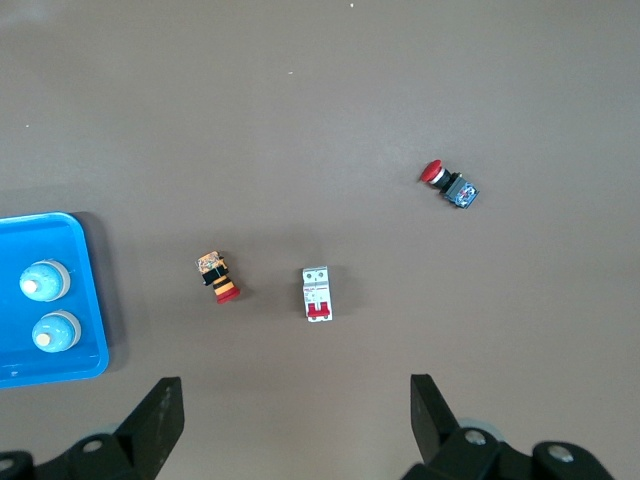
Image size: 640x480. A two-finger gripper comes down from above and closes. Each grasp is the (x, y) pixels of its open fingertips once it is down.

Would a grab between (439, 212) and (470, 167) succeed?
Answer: Yes

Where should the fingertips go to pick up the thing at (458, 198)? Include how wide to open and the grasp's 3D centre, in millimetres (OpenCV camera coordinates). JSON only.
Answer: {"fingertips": [[435, 199], [459, 168]], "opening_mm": 57, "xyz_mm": [184, -85, 570]}

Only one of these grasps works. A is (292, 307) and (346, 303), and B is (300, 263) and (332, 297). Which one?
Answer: A

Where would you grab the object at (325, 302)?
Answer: [[299, 293], [336, 289]]

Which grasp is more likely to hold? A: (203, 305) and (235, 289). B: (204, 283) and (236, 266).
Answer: B

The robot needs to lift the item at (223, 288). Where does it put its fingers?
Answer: [[208, 297], [239, 253]]

